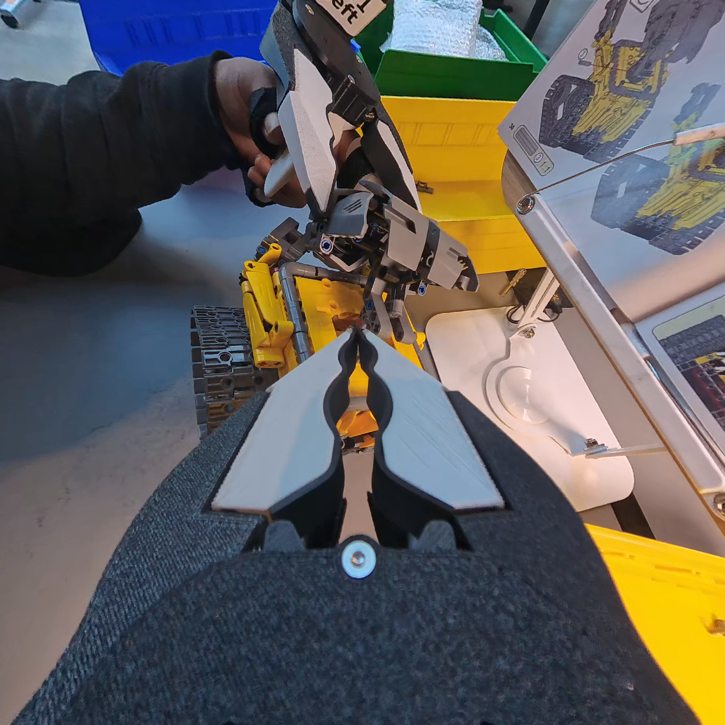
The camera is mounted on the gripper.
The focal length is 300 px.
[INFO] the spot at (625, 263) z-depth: 164 millimeters
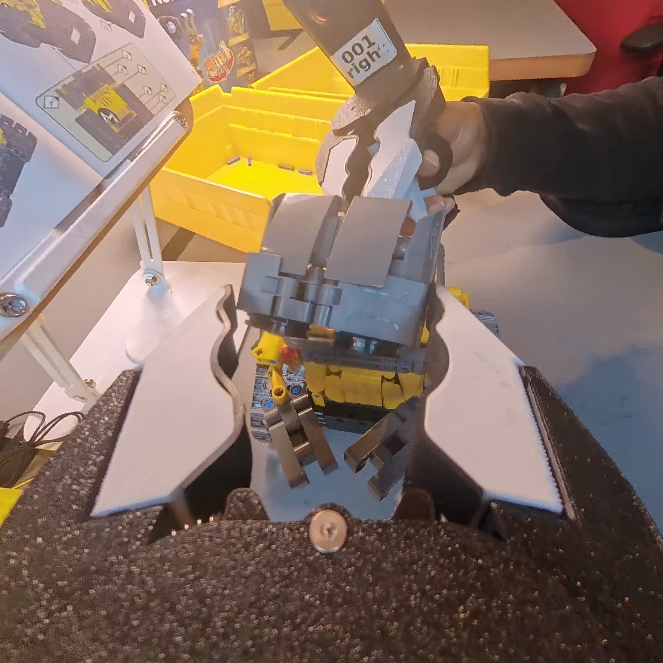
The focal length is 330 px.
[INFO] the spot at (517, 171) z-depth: 283 millimeters
